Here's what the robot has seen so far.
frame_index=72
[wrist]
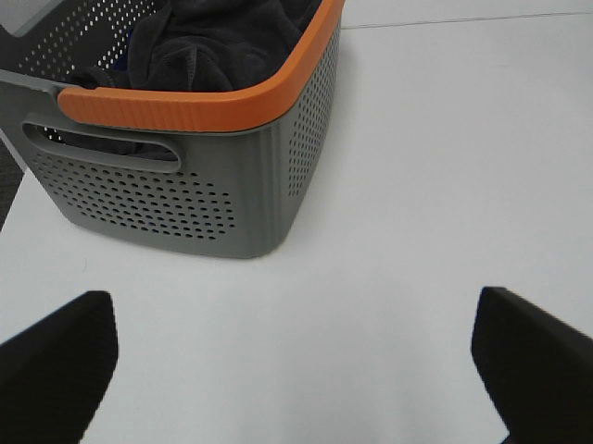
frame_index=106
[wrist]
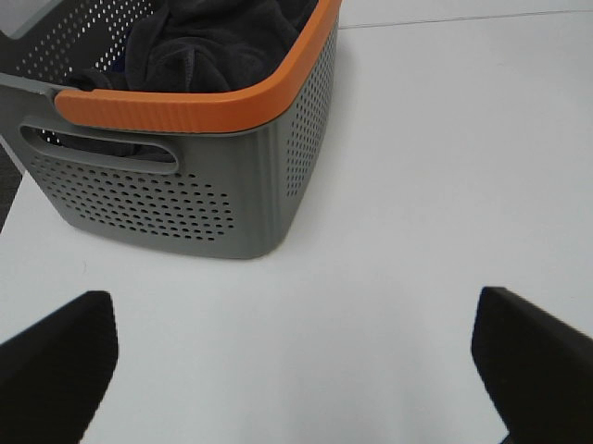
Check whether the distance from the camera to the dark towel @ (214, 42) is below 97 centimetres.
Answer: Yes.
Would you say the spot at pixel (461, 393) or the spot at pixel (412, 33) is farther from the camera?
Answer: spot at pixel (412, 33)
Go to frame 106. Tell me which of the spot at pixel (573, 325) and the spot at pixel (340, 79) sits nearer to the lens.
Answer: spot at pixel (573, 325)
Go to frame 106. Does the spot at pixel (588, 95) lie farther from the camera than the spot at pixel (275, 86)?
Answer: Yes.
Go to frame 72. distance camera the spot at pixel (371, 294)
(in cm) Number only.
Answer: 40.0
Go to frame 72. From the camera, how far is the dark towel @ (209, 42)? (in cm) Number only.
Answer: 54.1
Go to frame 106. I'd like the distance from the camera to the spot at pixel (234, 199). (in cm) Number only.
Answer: 34.9
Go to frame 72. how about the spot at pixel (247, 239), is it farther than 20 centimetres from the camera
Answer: Yes.
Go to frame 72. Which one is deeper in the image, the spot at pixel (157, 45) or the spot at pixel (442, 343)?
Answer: spot at pixel (157, 45)
